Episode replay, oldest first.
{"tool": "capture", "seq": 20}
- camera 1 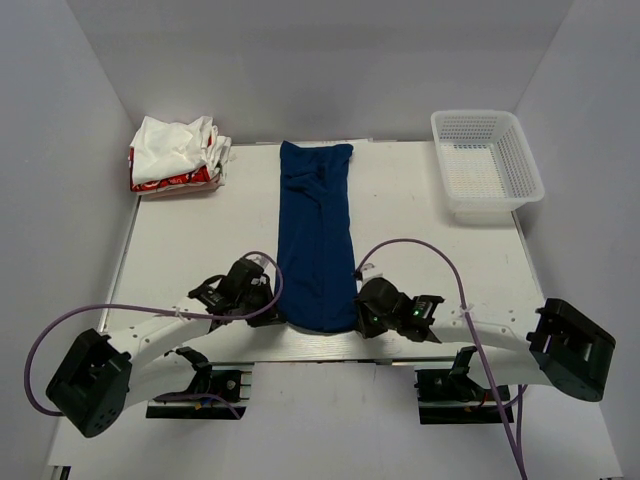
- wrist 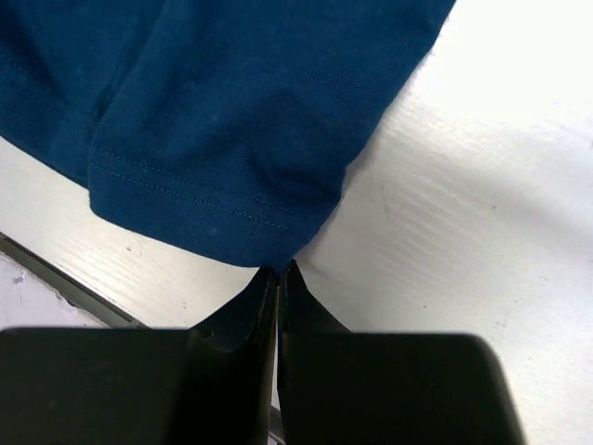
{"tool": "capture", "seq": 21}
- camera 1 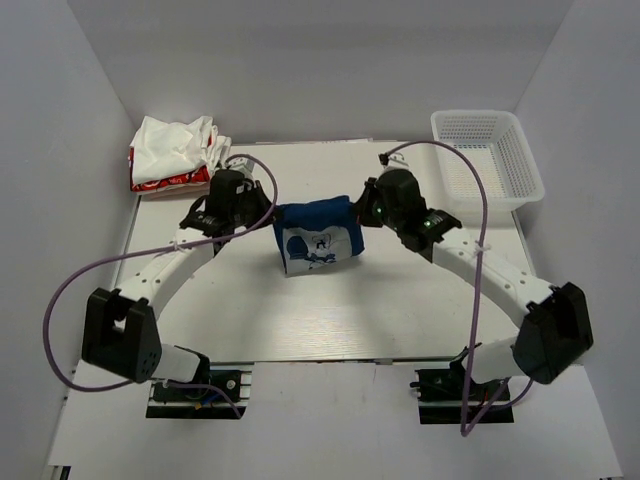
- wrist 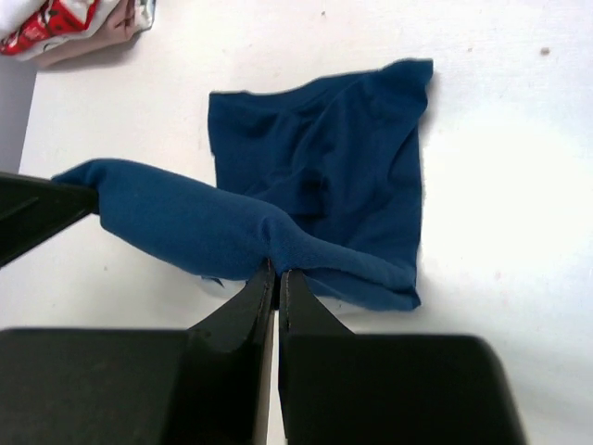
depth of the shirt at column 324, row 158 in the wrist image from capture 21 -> 34.0 cm
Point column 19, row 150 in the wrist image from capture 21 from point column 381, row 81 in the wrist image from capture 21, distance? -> 62.1 cm
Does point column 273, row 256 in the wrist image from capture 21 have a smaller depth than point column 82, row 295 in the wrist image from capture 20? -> yes
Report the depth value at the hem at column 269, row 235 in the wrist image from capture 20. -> 13.6 cm
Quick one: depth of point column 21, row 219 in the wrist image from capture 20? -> 18.9 cm
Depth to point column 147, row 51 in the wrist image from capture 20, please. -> 12.8 cm
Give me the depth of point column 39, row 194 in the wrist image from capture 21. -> 22.6 cm
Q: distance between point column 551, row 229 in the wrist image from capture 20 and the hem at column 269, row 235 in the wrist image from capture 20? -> 9.7 cm
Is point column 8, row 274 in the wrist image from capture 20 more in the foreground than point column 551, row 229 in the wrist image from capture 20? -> no
